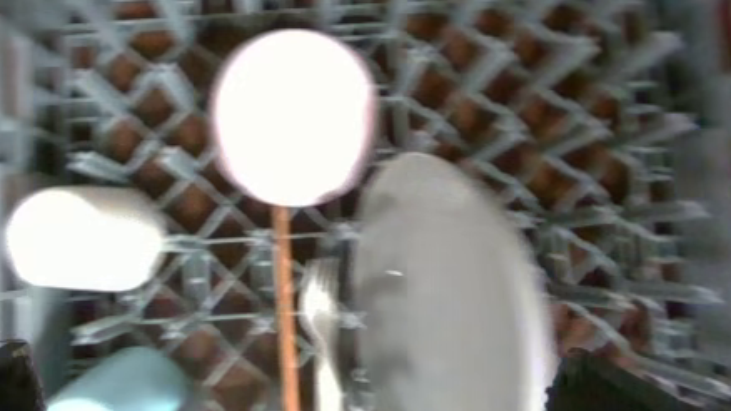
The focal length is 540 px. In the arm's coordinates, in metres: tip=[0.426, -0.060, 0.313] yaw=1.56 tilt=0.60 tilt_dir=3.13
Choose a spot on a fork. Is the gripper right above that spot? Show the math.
Fork: at (321, 318)
Where the gripper would land: (296, 293)
Offset right in the picture ≈ 0.018 m
Offset up in the picture ≈ -0.016 m
Picture right, in the arm's axes = (cos(yaw), sin(yaw)) = (cos(1.56), sin(1.56)) = (0.011, 1.000)
Picture up, in the arm's axes = (-sin(yaw), cos(yaw)) = (-1.000, 0.011)
Move = offset right · picture right + offset up · picture up = 0.018 · (0.011, 1.000) + (-0.016) · (-1.000, 0.011) = (0.016, 0.018) m
Target = tip + move = (0.426, -0.060) + (0.016, 0.018) = (0.442, -0.042) m
Distance to move = √(0.016² + 0.018²) = 0.024 m
Lined up (within 0.02 m)? 0.024 ≥ 0.02, so no
